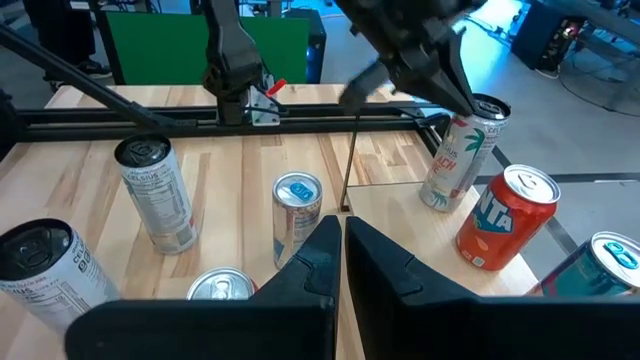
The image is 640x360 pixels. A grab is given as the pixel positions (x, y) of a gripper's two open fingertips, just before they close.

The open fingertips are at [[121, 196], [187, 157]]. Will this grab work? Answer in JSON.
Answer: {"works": true}

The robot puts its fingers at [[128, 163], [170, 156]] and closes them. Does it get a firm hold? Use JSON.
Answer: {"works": false, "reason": "too_narrow"}

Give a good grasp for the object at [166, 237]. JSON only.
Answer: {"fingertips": [[112, 183], [187, 161]]}

